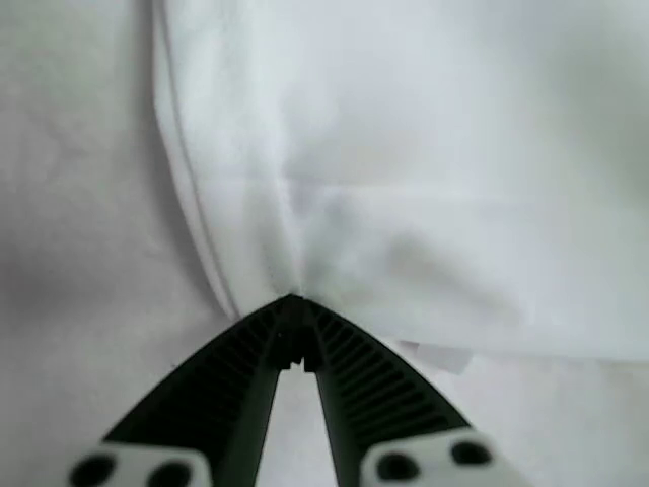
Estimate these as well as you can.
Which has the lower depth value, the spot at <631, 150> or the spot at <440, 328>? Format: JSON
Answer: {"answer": "spot at <631, 150>"}
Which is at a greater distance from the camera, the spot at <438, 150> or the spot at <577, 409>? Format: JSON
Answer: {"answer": "spot at <577, 409>"}
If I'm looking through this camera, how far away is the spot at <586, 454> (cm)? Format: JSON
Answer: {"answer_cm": 13.6}
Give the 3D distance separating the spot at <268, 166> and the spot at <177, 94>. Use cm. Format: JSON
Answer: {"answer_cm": 3.0}
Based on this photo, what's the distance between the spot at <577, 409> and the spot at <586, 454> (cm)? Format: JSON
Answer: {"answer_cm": 1.6}
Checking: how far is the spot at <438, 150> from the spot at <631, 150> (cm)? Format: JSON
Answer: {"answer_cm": 4.8}
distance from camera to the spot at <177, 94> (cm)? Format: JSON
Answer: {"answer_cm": 11.0}
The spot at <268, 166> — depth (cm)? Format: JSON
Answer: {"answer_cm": 12.7}
